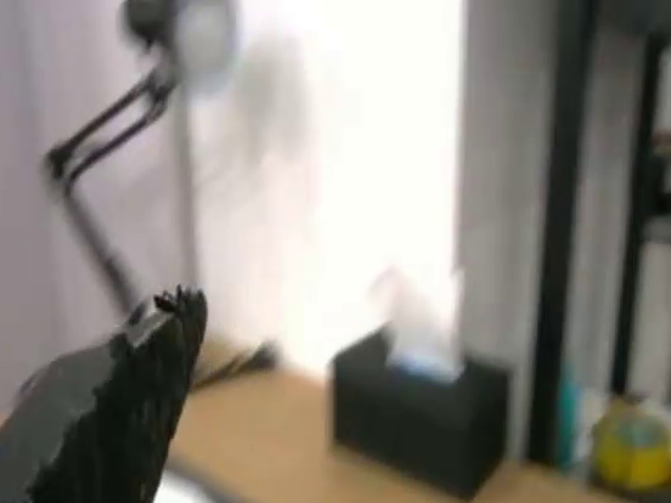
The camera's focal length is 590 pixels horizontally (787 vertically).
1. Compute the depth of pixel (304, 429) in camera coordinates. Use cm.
78.7cm.
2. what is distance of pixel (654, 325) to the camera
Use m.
1.598m.
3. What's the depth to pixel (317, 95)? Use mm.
855mm.
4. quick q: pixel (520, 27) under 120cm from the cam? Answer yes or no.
Yes.
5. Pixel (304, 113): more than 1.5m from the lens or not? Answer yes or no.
No.
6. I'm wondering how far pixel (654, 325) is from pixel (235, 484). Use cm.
137.7cm.
